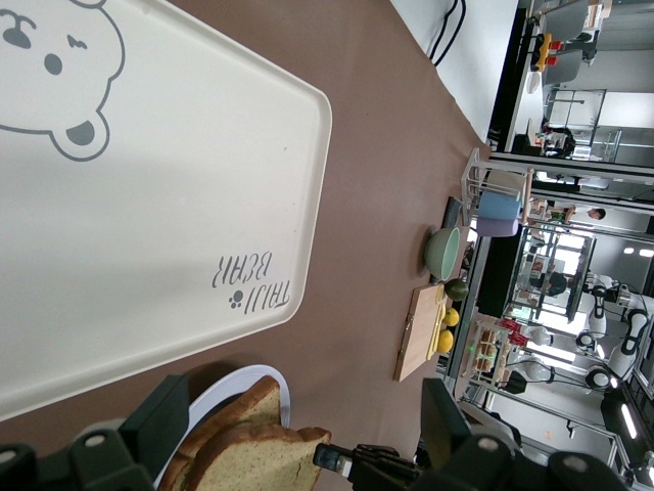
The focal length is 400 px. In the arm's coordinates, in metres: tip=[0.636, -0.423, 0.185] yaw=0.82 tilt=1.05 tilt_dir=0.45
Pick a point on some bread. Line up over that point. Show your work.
Bread: pixel (261, 462)
Spot straight below the gripper: (67, 290)
Error right in the picture: about 0.098 m
Error up in the picture: about -0.233 m
Picture right, in the arm's axes = (cos(yaw), sin(yaw)) = (cos(0.82), sin(0.82)) = (0.682, 0.731)
Picture up, in the arm's axes = (-sin(yaw), cos(yaw)) = (-0.731, 0.682)
Move = error right * picture right + error up * picture up = 0.098 * (0.682, 0.731) + (-0.233) * (-0.731, 0.682) = (0.237, -0.087) m
New position = tip + move = (0.636, -0.423) + (0.237, -0.087) = (0.873, -0.510) m
Distance to move = sqrt(0.237^2 + (-0.087)^2) = 0.252 m
Already lined up (within 0.02 m)? 0.252 >= 0.02, so no
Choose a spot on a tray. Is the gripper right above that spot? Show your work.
Tray: pixel (154, 234)
Spot straight below the gripper: (67, 290)
Error right in the picture: about 0.068 m
Error up in the picture: about 0.016 m
Picture right, in the arm's axes = (cos(yaw), sin(yaw)) = (cos(0.82), sin(0.82)) = (0.682, 0.731)
Picture up, in the arm's axes = (-sin(yaw), cos(yaw)) = (-0.731, 0.682)
Move = error right * picture right + error up * picture up = 0.068 * (0.682, 0.731) + 0.016 * (-0.731, 0.682) = (0.035, 0.061) m
New position = tip + move = (0.636, -0.423) + (0.035, 0.061) = (0.671, -0.362) m
Distance to move = sqrt(0.035^2 + 0.061^2) = 0.070 m
Lined up (within 0.02 m)? 0.070 >= 0.02, so no
